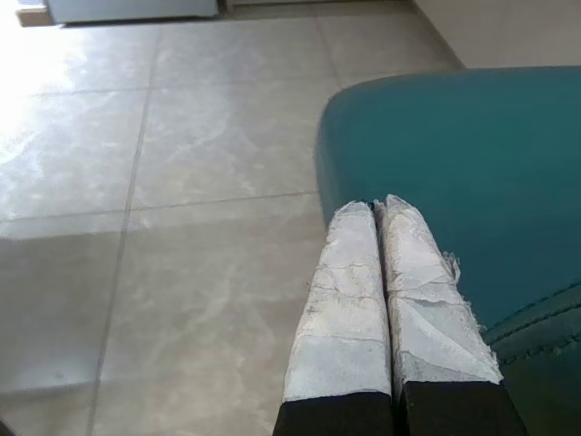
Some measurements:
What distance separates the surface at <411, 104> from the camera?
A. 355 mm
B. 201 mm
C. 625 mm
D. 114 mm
A
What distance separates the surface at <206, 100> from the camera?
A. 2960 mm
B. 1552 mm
B
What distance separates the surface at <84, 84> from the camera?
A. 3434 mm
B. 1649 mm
B
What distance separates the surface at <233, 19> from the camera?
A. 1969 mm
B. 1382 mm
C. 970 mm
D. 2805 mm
A
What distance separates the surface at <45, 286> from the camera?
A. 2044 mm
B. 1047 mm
B
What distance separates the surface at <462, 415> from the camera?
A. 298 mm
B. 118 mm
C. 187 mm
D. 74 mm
D
